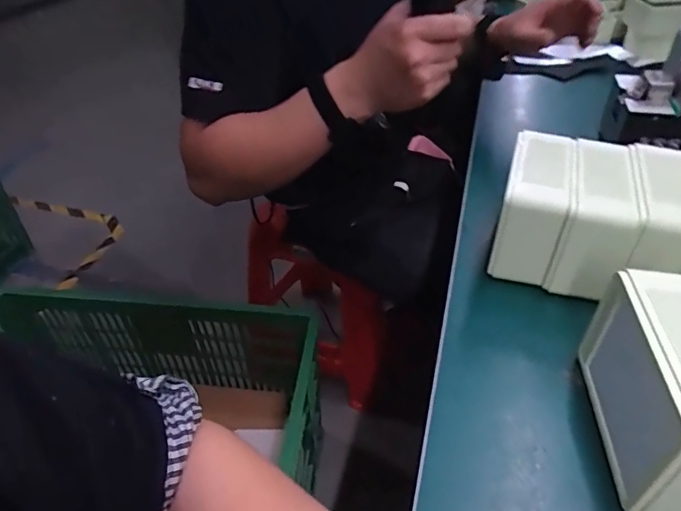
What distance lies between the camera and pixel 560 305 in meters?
0.468

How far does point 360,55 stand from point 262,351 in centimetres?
67.8

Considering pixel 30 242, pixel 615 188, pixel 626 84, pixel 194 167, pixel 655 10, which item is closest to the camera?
pixel 615 188

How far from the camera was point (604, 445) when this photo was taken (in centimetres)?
35.1

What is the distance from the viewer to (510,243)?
18.28 inches

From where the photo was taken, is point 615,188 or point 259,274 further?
point 259,274

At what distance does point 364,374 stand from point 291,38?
32.25 inches

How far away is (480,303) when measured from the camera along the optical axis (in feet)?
1.556

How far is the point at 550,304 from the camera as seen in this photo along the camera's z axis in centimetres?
47.0

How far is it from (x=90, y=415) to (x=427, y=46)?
1.330ft

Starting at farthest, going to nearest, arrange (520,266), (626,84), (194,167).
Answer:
(626,84) > (194,167) > (520,266)

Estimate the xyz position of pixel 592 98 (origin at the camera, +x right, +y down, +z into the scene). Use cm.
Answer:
(49.7, -30.9, 94.7)

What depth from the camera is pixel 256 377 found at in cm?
117.4

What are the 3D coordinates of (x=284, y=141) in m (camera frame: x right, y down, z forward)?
(-0.064, -0.132, 0.554)

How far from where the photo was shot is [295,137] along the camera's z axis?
1.809 ft

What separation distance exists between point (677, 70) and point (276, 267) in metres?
0.917

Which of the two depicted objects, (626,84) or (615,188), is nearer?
(615,188)

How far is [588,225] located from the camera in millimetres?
412

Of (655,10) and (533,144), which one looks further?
(655,10)

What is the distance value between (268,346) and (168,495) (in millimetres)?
713

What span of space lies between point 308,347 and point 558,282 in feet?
1.580

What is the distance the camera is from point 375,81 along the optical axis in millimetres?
474

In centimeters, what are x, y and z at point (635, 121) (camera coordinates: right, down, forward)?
(37.6, -17.1, 61.2)
